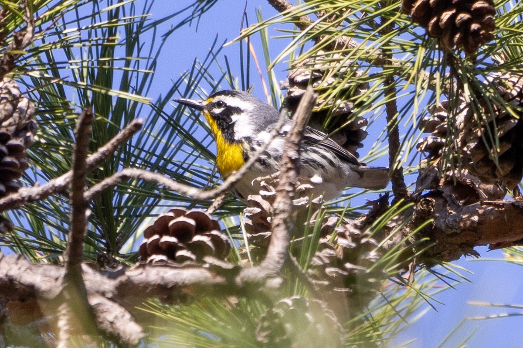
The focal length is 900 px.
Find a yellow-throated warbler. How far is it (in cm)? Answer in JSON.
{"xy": [254, 131], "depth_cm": 57.8}
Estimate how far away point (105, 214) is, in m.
0.439
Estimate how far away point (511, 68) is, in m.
0.392
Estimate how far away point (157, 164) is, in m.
0.457
